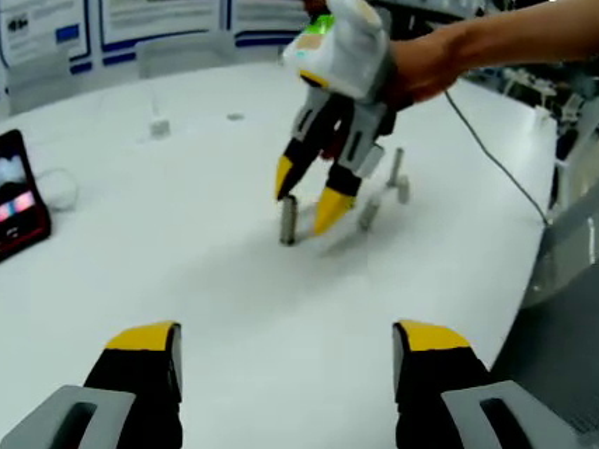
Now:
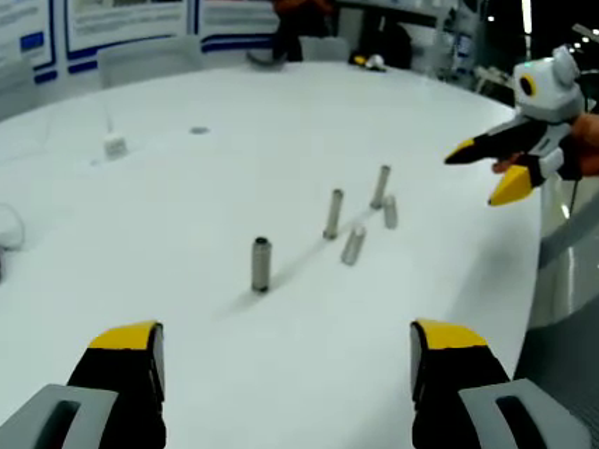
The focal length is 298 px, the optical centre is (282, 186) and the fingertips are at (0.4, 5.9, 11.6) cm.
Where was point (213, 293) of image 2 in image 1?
[245, 257]
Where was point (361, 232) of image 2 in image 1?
[376, 203]
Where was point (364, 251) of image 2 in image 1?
[378, 219]
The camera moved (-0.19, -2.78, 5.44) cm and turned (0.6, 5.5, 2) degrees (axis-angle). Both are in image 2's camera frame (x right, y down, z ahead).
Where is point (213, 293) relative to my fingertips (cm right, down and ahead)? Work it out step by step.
In image 1: (245, 257)
Lens distortion: too large to triangulate
Depth ≈ 24.2 cm
Right of the camera ≈ -5.9 cm
Down from the camera ≈ 9.3 cm
From the fingertips = (right, down, depth) - fingertips = (-5.9, 9.3, 24.2) - (0.4, 5.9, 11.6) = (-6.3, 3.4, 12.6) cm
Between the fingers? no
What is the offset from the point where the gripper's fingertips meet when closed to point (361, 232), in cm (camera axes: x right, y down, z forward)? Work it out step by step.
In image 1: (376, 203)
Lens distortion: small
Without the rotation = (376, 203) rotated by (-0.6, -5.5, -2) degrees = (346, 203)
Shift in y = 203 - 232 = -29 px
Pixels from centre = 203 - 186 = 17 px
Depth = (focal length · move down - pixels from centre · move ahead) / shift = (298 · (-2.78) - 17 · 5.44) / (-29) = (-828.44 - 92.48) / (-29) = -920.92 / (-29) = 31.8 cm
Right of the camera ≈ 8.7 cm
Down from the camera ≈ 5.0 cm
From the fingertips = (right, down, depth) - fingertips = (8.7, 5.0, 31.8) - (0.4, 5.9, 11.6) = (8.3, -0.9, 20.2) cm
Between the fingers? no
